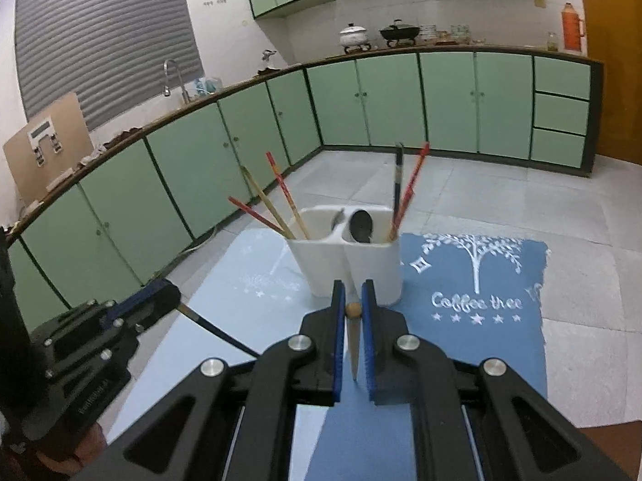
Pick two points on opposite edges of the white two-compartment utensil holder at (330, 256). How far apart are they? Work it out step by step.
True size ≈ 14.1 cm
Edge pixels: (292, 254), (399, 255)
Apparent size = √((399 - 292)² + (255 - 254)²) = 107 px
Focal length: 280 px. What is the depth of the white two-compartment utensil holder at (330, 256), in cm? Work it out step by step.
Distance = focal length · true size / apparent size = 280 · 14.1 / 107 = 36.9 cm
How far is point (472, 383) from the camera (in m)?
0.061
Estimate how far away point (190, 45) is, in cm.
159.7
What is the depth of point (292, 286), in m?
0.455
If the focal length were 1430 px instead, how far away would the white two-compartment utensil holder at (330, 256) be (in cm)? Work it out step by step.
Distance = focal length · true size / apparent size = 1430 · 14.1 / 107 = 188.4 cm
